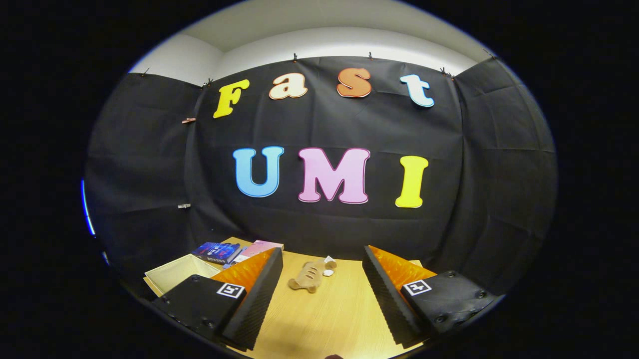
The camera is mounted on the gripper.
The distance from the surface at x=284, y=123 to the plush toy at x=309, y=276 is 830 mm.
Seen from the camera, the plush toy at x=309, y=276 lies at a depth of 528 mm.
The distance from the surface at x=394, y=121 to the surface at x=290, y=249 is 1003 mm.
The surface at x=394, y=121 sits 703 mm from the camera.
The surface at x=215, y=170 lies at a distance from the surface at x=296, y=164 of about 595 mm.
In this image, the depth of the surface at x=296, y=164 is roughly 822 mm.
Along the camera's viewing axis, the surface at x=284, y=123 is 791 mm out.
In camera coordinates, the surface at x=283, y=156 has a depth of 826 mm.
